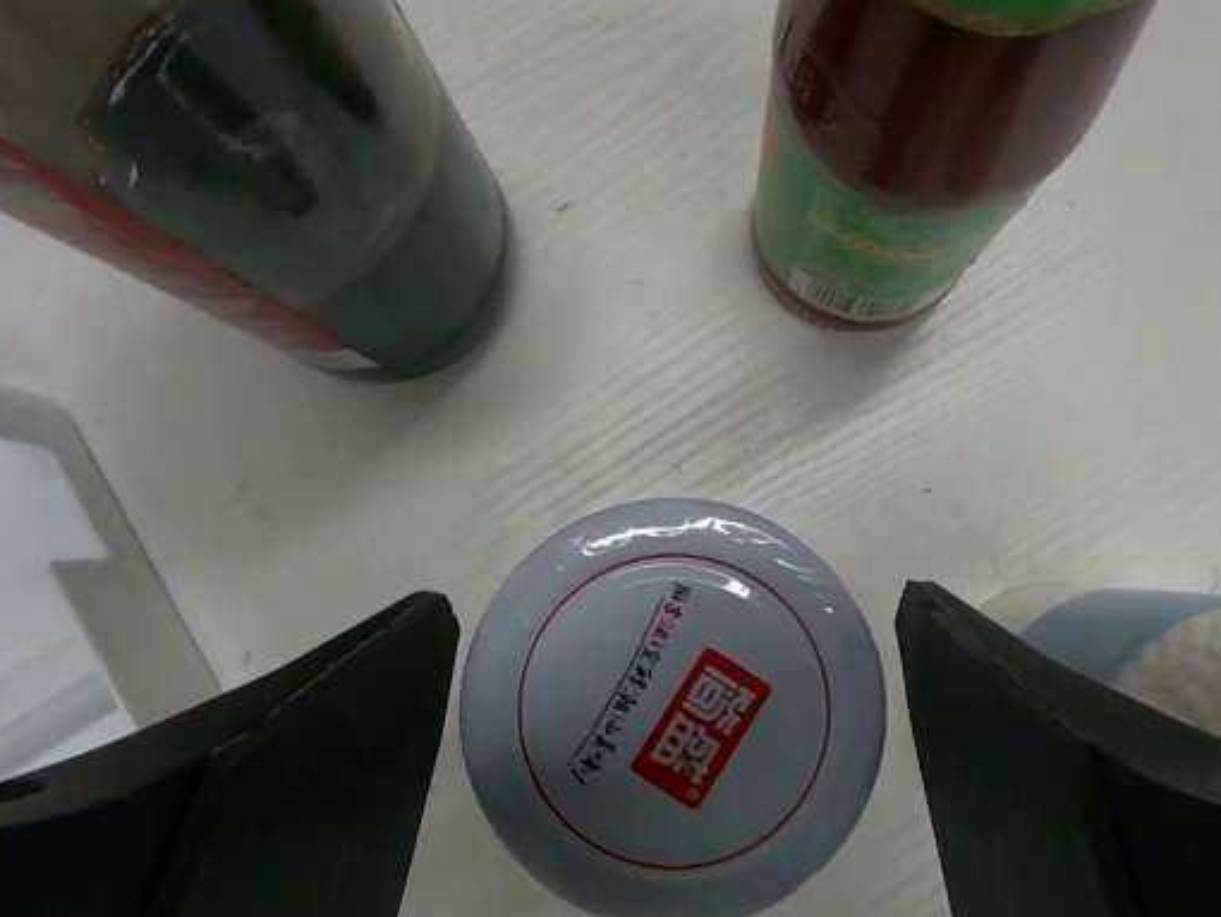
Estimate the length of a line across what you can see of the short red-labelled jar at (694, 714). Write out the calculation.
True span: about 5.9 cm
Endpoints: (460, 714), (884, 714)
Apparent span = 884 - 460 = 424 px
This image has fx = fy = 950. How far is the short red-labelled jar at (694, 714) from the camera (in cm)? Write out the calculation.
Depth = focal length * true span / apparent span = 950 * 5.9 / 424 = 13.2 cm
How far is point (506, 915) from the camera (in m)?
0.222
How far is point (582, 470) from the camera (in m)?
0.231
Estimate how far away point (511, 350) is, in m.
0.234
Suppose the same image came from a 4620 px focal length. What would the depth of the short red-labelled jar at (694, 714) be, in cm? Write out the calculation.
Depth = focal length * true span / apparent span = 4620 * 5.9 / 424 = 64.3 cm
